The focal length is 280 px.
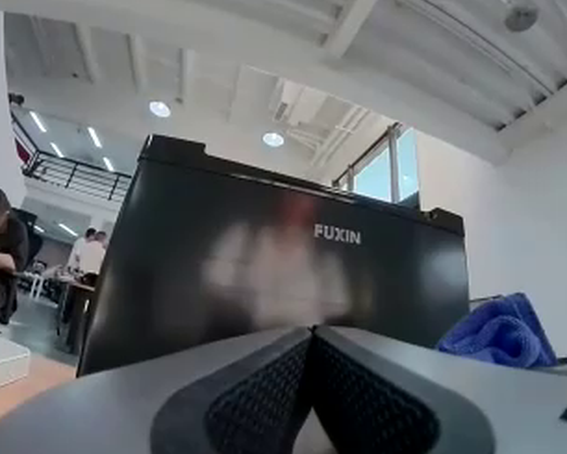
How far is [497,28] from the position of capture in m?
1.312

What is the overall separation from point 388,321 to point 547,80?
279.0 centimetres

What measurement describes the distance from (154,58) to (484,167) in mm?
5642

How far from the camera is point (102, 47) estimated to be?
4.261 meters

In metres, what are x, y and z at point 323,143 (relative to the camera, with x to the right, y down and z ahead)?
(0.955, -2.027, 6.535)

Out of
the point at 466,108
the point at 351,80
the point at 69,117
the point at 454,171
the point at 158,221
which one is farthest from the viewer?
the point at 69,117

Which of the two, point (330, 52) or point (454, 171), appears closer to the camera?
point (330, 52)

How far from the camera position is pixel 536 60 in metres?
1.429

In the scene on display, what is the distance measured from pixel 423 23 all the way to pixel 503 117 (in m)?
1.382

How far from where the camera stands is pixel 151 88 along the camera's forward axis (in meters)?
5.283

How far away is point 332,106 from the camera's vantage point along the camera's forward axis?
536.4 centimetres

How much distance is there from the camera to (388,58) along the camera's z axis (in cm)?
179.9

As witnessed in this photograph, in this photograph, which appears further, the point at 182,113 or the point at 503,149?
the point at 182,113

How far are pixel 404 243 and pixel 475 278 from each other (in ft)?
9.117

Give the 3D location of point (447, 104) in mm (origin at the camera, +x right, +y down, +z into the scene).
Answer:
(1479, -1088, 2120)

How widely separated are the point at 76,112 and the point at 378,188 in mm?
6568

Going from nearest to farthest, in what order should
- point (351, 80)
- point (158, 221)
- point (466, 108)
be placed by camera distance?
point (158, 221)
point (351, 80)
point (466, 108)

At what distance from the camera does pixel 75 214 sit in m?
4.741

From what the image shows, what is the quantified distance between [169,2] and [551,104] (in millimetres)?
3222

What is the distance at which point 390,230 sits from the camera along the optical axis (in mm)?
297

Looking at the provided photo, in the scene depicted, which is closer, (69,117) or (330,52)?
(330,52)

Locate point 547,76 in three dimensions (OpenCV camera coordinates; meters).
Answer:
(2.190, -1.198, 1.533)

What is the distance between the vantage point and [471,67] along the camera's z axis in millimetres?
1679
